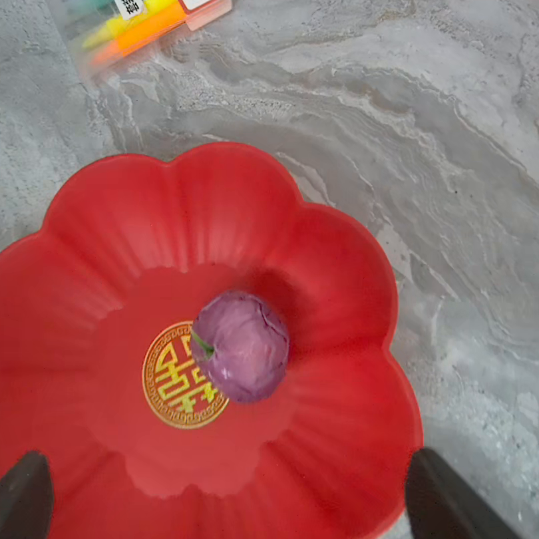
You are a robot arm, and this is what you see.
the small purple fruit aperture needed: 5.6 centimeters
